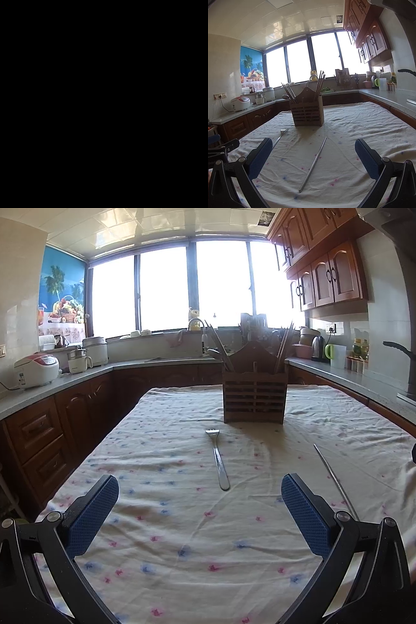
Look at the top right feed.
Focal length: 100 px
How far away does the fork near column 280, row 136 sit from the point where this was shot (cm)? 38.1
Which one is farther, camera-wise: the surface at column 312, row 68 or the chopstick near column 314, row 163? surface at column 312, row 68
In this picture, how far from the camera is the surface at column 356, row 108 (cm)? 61.0
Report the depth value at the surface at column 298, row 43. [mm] 2154
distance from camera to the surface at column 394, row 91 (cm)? 80.7
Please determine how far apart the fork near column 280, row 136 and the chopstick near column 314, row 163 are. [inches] 8.7
